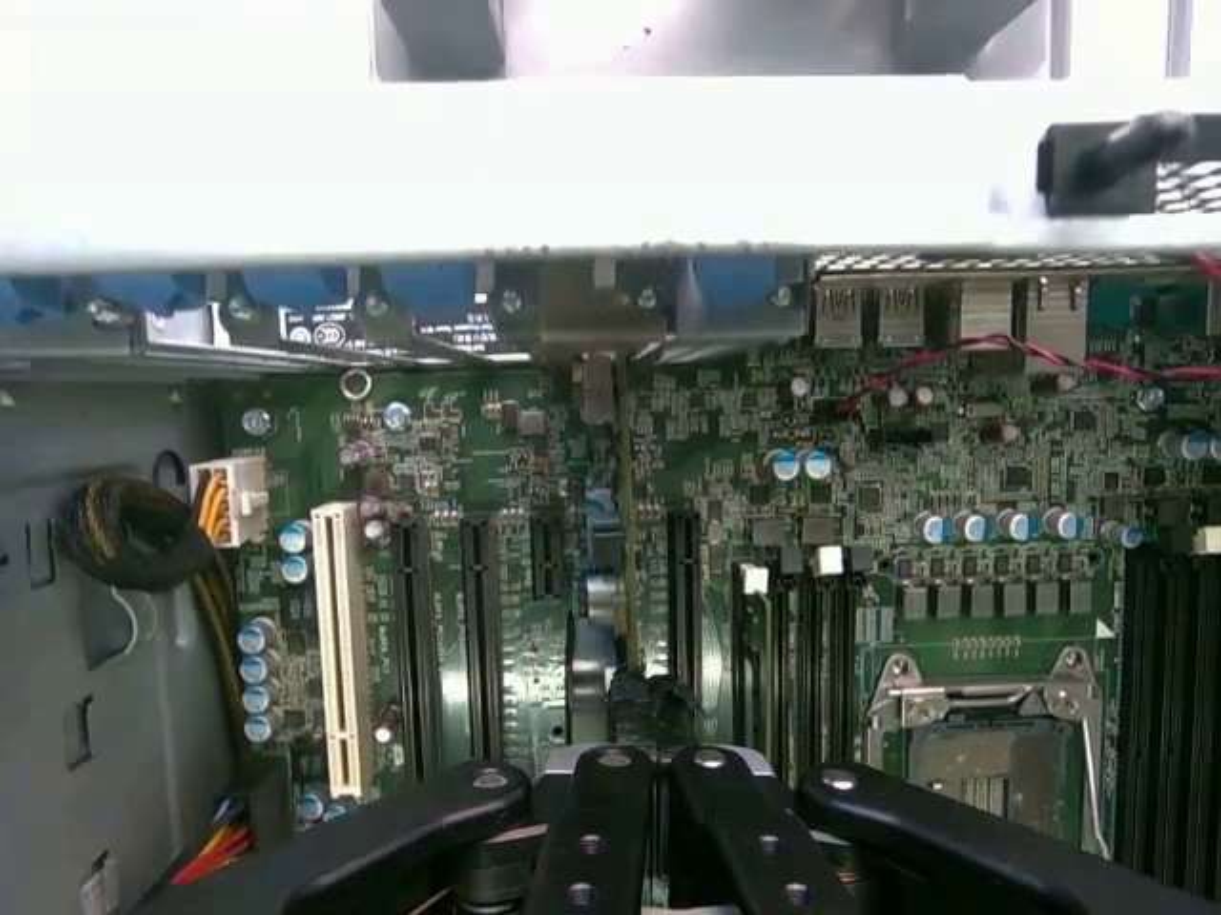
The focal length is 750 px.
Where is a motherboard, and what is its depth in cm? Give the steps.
Position in the image: (828, 544)
Opposite edges: (238, 588), (1135, 565)
Apparent span = √((1135 - 238)² + (588 - 565)²) = 897 px
Actual span ≈ 27.6 cm
Distance from the camera = focal length × actual span / apparent span = 750 × 27.6 / 897 = 23.1 cm
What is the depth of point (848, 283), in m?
0.196
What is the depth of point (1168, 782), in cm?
23.8
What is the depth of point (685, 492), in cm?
22.7
